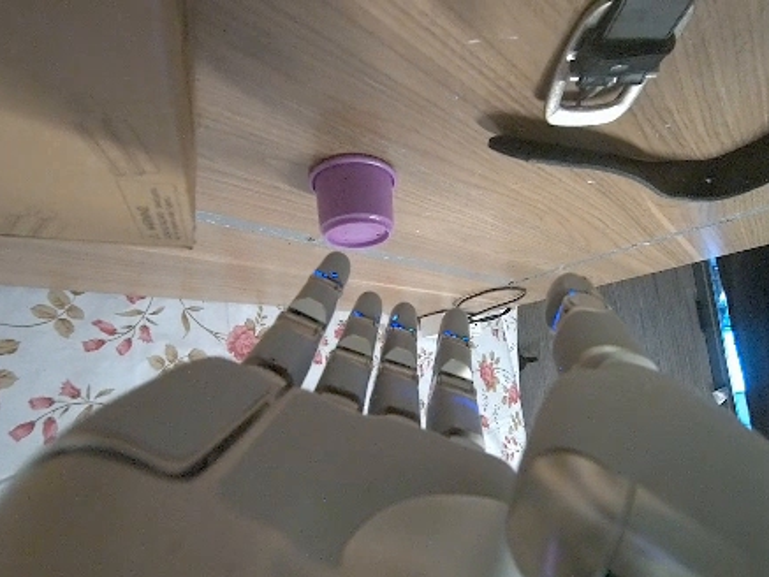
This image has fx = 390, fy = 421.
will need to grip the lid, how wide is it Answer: 2.1 in
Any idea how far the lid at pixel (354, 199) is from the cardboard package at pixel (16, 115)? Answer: 6.7 in
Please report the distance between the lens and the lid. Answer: 10.3 in
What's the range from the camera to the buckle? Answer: 7.6 in
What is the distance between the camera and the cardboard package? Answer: 4.2 in
